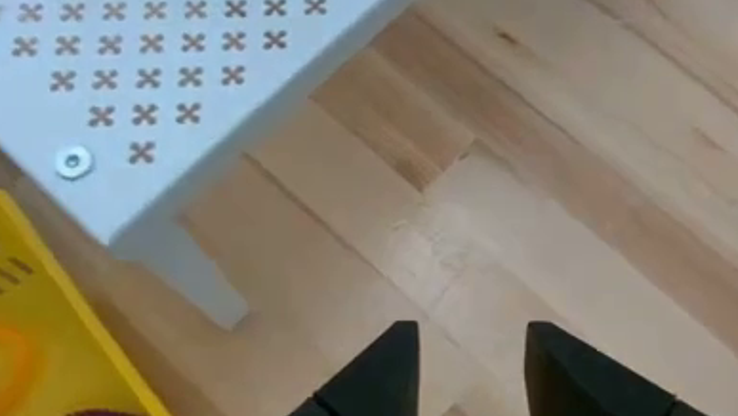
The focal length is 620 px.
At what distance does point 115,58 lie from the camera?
0.584 ft

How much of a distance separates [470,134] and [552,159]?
44 millimetres

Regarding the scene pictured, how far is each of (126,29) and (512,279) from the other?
7.71 inches

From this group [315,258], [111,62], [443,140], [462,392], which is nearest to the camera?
[111,62]

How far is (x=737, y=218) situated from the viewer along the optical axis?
304mm

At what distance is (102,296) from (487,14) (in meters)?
0.25

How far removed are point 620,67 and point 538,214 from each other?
10.3 centimetres

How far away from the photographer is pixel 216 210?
1.010 feet

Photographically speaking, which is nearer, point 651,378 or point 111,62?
point 111,62

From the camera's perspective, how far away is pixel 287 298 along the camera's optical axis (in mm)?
291

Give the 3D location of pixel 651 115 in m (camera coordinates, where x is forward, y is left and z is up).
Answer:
(0.327, -0.153, 0.050)

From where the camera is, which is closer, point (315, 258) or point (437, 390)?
point (437, 390)

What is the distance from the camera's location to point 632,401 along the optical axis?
70 mm

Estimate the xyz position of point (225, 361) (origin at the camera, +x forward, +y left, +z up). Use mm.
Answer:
(281, 64, -69)

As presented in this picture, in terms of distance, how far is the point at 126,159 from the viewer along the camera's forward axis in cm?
16.6

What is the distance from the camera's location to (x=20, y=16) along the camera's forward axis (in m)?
0.18

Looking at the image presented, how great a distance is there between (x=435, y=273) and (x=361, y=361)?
0.21 metres

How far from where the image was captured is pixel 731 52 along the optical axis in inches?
13.48

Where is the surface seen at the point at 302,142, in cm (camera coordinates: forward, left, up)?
(32.2, 3.3, 3.3)

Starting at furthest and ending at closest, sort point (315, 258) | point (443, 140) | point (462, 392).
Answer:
1. point (443, 140)
2. point (315, 258)
3. point (462, 392)

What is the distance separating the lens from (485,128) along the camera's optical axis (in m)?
0.32

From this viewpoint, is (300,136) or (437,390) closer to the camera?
(437,390)

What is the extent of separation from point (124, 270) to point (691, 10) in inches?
13.35
